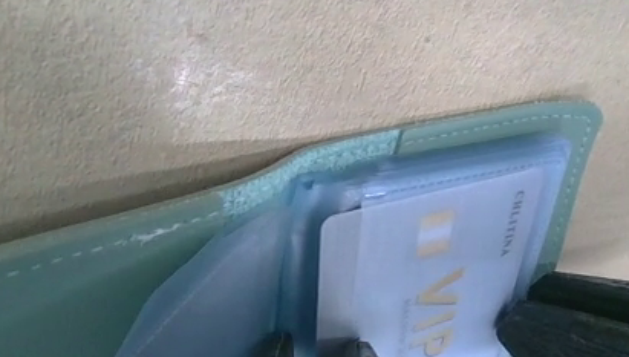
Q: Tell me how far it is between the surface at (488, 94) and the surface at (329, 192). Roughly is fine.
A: 5 cm
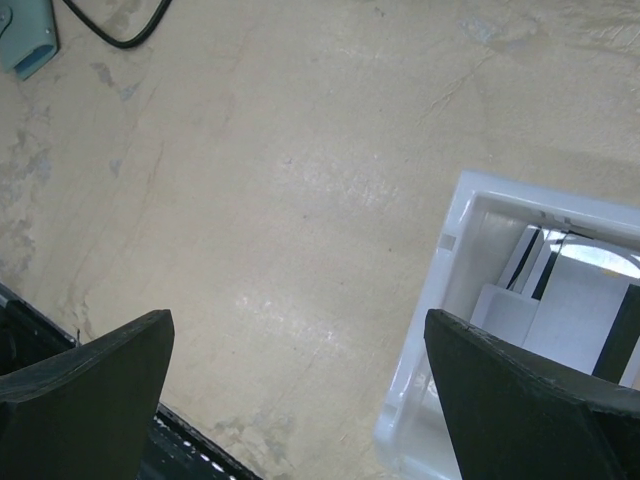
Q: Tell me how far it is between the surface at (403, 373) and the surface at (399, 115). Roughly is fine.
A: 17 cm
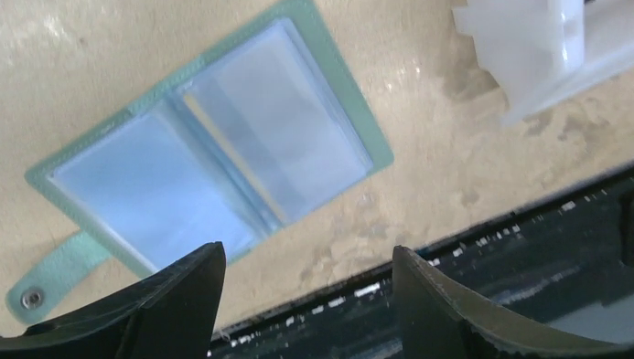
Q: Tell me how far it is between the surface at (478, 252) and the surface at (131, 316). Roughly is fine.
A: 25 cm
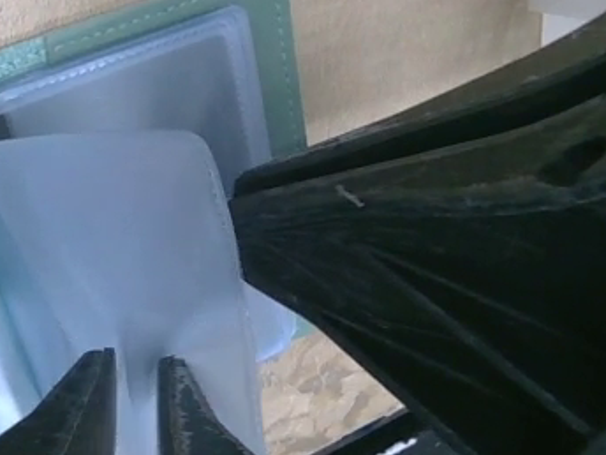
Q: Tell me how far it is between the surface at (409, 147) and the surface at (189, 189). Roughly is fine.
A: 4 cm
